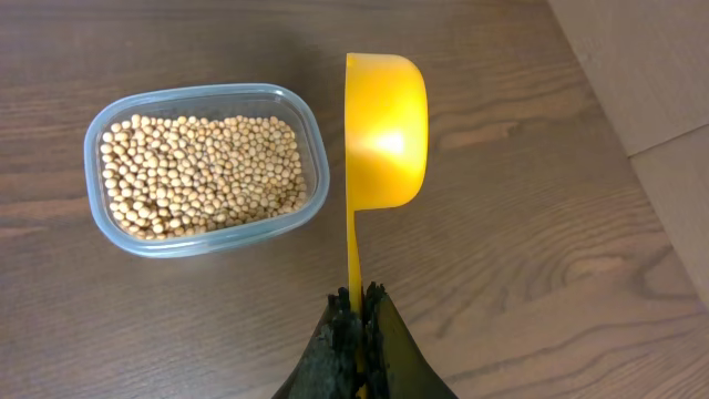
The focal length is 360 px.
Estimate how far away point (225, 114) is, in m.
0.289
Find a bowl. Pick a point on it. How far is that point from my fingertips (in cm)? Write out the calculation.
Where the fingertips would meet: at (350, 329), depth ≈ 9.5 cm
Bowl: at (217, 101), depth ≈ 27.5 cm
Forward = object depth - fingertip depth = 27.5 - 9.5 = 18.0 cm
Right of the fingertips ≈ -10.2 cm
Down from the fingertips ≈ -10.9 cm
Total distance = sqrt(forward^2 + right^2 + down^2) = sqrt(18.0^2 + (-10.2)^2 + (-10.9)^2) = 23.4 cm
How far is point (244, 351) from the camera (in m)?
0.288
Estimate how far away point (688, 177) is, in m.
0.437
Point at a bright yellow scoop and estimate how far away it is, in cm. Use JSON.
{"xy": [382, 161], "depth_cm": 12.0}
